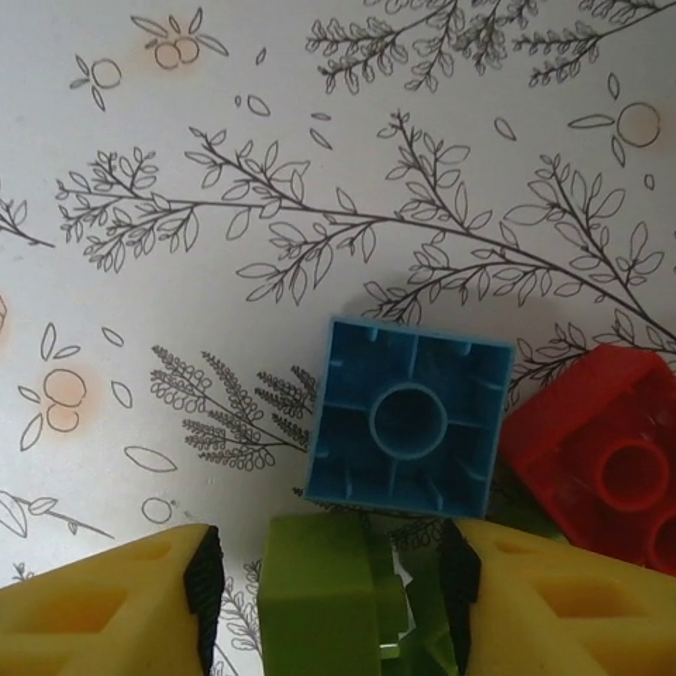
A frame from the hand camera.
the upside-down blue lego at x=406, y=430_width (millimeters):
31
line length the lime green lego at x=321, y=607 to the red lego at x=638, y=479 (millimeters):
60
